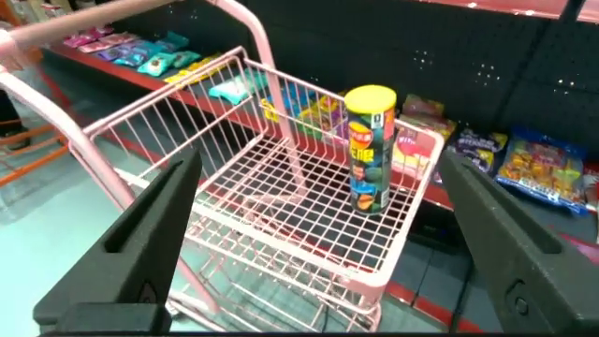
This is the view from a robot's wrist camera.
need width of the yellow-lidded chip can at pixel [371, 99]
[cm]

6

